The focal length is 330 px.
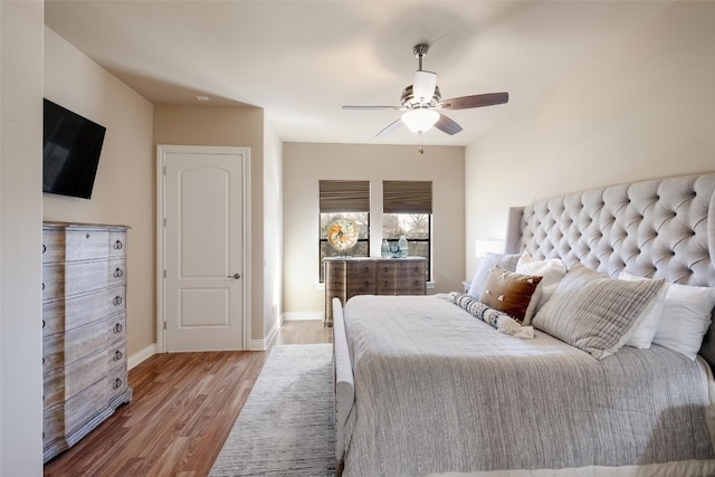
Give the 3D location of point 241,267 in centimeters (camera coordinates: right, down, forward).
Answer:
(-129, 32, 368)

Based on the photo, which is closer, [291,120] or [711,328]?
[711,328]

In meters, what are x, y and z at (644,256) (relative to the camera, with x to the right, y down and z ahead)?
(1.80, 0.11, 2.07)

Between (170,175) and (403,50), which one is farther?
(170,175)

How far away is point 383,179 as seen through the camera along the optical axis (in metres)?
5.24

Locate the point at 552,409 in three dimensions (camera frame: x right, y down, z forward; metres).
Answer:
(0.87, 0.76, 1.47)

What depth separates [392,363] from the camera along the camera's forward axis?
4.92 ft

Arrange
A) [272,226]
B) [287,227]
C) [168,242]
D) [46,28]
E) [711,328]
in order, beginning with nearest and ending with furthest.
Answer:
[711,328], [46,28], [168,242], [272,226], [287,227]

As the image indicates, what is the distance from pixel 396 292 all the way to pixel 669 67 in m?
3.50

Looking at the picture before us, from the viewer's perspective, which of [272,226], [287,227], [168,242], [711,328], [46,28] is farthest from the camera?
[287,227]

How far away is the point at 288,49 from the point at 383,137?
2.50 metres

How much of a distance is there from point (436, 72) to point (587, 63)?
1.19 metres

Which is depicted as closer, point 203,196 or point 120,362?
point 120,362

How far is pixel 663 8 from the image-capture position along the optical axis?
205cm

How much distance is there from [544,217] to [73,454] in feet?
12.8

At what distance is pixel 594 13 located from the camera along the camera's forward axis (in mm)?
2100

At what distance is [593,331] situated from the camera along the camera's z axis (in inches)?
66.1

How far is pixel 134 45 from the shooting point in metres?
2.49

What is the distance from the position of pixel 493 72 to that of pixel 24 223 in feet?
10.7

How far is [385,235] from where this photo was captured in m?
5.32

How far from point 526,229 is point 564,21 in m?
1.86

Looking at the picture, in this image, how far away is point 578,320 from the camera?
1.78m

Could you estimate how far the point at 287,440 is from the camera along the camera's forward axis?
2.04m
